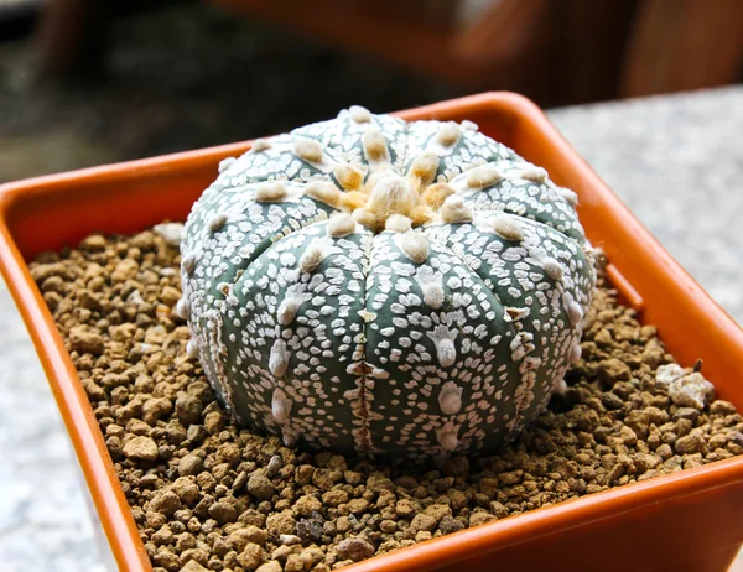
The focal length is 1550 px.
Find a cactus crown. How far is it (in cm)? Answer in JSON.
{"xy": [386, 285], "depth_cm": 23.7}
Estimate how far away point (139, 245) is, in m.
0.31
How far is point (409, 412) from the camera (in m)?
0.24
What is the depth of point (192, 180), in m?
0.30
